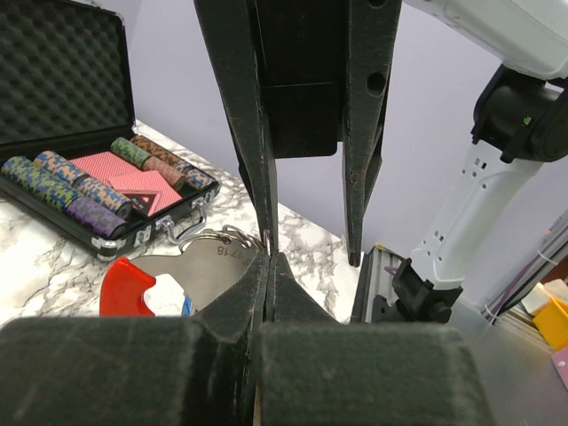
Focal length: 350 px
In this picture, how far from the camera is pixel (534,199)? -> 680 mm
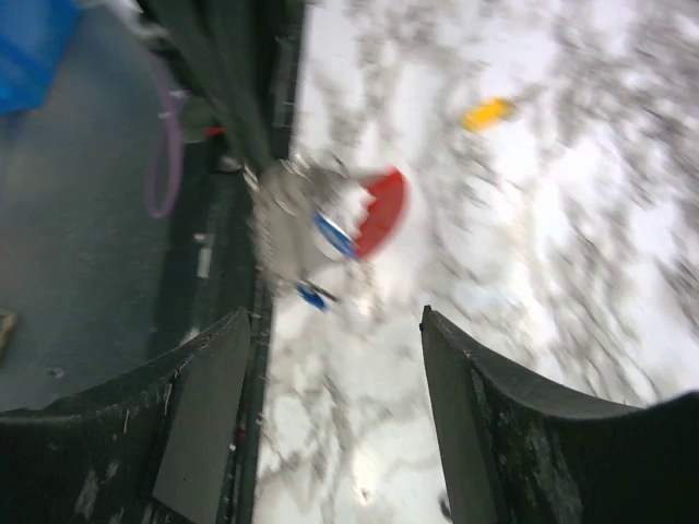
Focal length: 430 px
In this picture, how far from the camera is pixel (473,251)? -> 411 mm
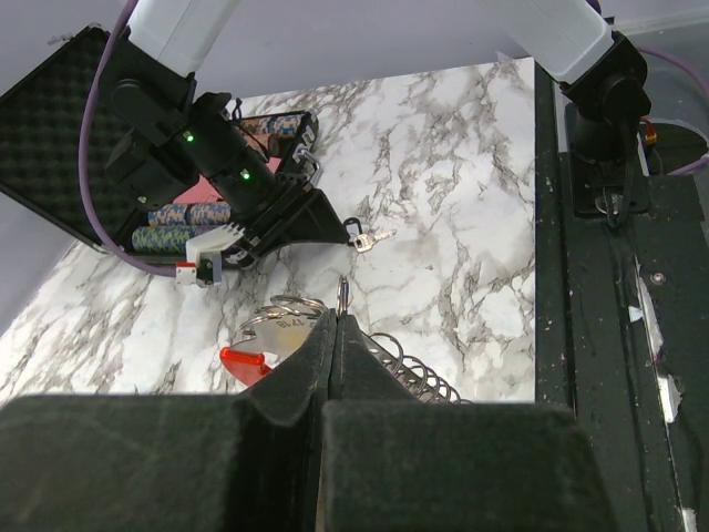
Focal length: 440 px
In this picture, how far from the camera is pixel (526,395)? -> 367 mm
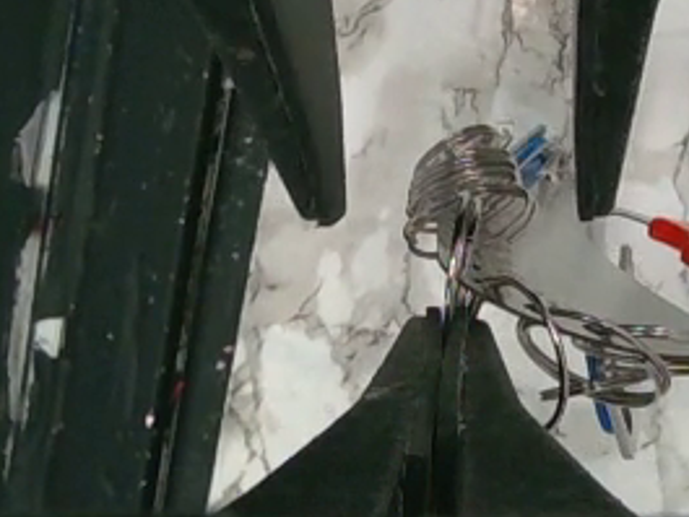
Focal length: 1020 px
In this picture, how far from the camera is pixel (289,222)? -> 384 mm
